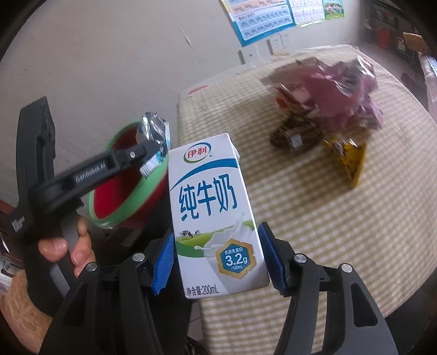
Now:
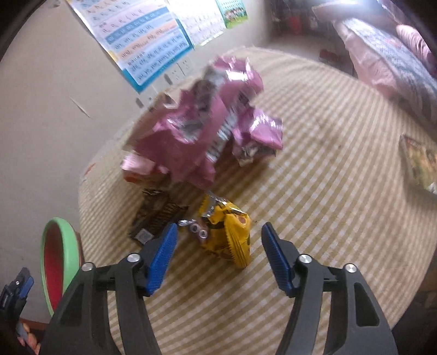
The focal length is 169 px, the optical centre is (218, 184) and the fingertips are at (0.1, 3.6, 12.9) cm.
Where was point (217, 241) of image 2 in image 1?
[353, 158]
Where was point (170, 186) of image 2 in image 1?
[312, 117]
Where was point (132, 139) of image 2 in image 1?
[277, 76]
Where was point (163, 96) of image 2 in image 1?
[314, 59]
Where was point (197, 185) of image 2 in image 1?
[331, 125]
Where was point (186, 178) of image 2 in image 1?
[332, 116]
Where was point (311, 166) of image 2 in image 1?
[393, 147]
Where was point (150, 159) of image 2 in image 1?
[309, 92]
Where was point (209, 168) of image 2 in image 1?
[348, 117]
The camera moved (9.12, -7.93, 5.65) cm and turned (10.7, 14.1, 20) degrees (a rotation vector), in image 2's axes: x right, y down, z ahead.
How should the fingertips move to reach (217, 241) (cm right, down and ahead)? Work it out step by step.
Match in image 1: (353, 158)
Lens distortion: too large to triangulate
Estimated depth ~ 11.0 cm
Right of the camera ~ -0.1 cm
Down from the camera ~ 3.9 cm
From the fingertips = (right, down, depth) - fingertips = (-0.1, 3.9, 11.0) - (0.1, 3.6, 12.9) = (-0.2, 0.3, -1.9) cm
Between the fingers? yes
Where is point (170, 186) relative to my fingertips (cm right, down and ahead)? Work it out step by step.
Match in image 1: (312, 117)
Lens distortion: too large to triangulate
Estimated depth ~ 18.8 cm
Right of the camera ~ -5.6 cm
Down from the camera ~ 0.3 cm
From the fingertips = (right, down, depth) - fingertips = (-5.6, 0.3, 18.8) - (0.1, 3.6, 12.9) = (-5.7, -3.3, 5.9) cm
Between the fingers? no
